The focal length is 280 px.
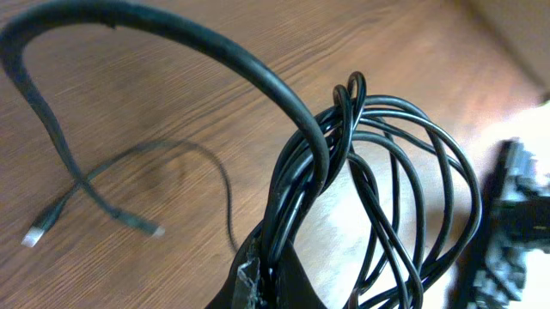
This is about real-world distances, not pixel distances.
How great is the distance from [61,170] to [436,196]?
42.0cm

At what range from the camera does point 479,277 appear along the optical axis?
0.333m

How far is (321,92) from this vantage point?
0.353m

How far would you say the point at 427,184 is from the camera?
380 millimetres

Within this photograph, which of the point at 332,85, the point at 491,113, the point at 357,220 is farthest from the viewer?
the point at 491,113

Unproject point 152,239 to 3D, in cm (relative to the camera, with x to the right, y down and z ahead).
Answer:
(-9.7, 6.6, 21.8)

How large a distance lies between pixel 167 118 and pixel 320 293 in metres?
0.217

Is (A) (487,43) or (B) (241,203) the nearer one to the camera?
(B) (241,203)

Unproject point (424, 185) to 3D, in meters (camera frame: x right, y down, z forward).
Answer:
(0.202, 0.042, 0.376)

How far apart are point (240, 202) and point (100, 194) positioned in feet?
0.368

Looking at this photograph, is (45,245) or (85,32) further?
(85,32)

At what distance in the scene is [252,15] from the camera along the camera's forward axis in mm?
349

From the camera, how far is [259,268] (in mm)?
72

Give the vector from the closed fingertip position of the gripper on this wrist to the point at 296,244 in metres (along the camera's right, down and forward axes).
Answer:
(0.021, 0.052, 0.173)

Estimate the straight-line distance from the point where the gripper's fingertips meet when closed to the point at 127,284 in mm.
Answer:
162

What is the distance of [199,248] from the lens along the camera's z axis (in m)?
0.230

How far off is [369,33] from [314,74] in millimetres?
162

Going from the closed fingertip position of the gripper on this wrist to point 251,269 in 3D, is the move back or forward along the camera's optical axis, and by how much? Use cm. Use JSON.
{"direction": "back", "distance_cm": 2.5}

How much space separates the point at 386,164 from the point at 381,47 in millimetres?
206

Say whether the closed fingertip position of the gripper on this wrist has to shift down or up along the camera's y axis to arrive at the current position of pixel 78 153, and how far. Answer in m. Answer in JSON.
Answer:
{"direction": "up", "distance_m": 0.035}

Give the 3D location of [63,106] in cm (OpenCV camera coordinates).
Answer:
(-17.2, -3.9, 22.4)

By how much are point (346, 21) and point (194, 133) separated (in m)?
0.313

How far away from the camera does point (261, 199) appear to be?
26.9 cm

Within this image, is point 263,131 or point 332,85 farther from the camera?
point 332,85

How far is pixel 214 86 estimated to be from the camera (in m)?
0.290

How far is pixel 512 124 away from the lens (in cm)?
55.3

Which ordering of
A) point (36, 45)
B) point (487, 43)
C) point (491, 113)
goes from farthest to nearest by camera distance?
point (487, 43) > point (491, 113) > point (36, 45)
